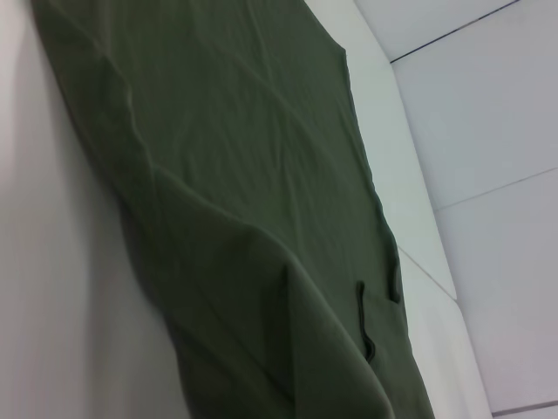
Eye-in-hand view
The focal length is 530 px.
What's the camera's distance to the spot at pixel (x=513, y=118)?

About 101.2 centimeters

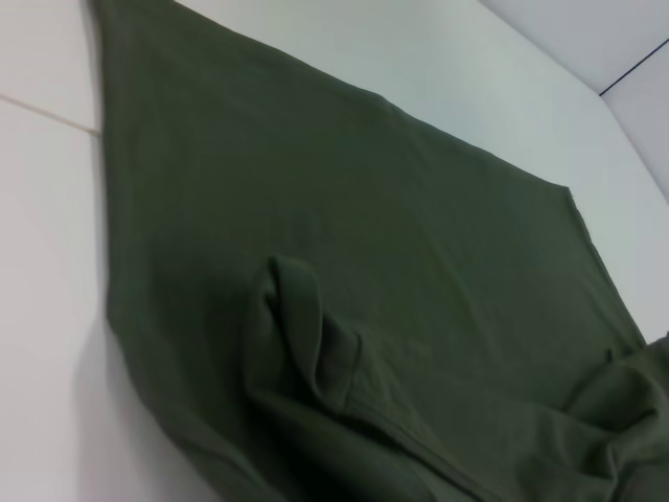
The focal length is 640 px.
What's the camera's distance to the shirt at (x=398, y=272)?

About 39.3 centimeters

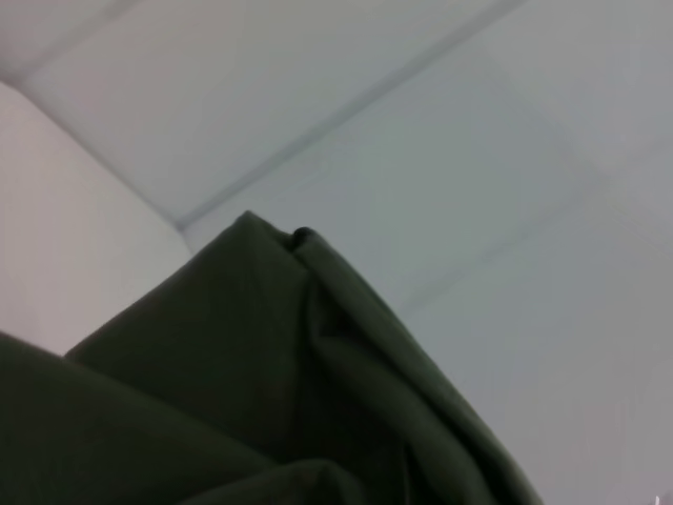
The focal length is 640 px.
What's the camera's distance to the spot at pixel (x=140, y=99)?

About 91.7 centimeters

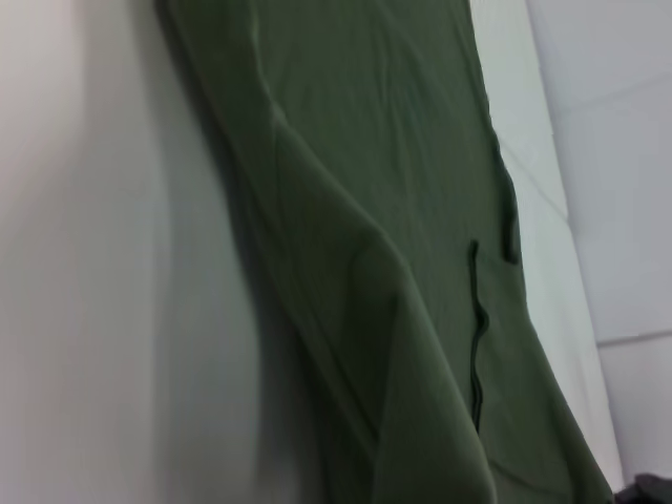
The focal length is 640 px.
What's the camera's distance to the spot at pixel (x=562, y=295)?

About 79.8 centimeters

